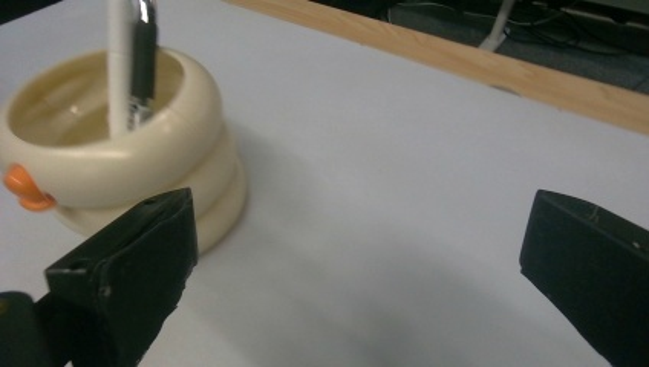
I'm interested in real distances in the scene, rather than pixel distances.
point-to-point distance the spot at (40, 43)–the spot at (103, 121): 28 cm
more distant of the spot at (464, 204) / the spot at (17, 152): the spot at (464, 204)
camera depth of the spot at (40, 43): 38 cm
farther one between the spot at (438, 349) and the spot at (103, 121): the spot at (103, 121)
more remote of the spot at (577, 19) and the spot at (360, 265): the spot at (577, 19)
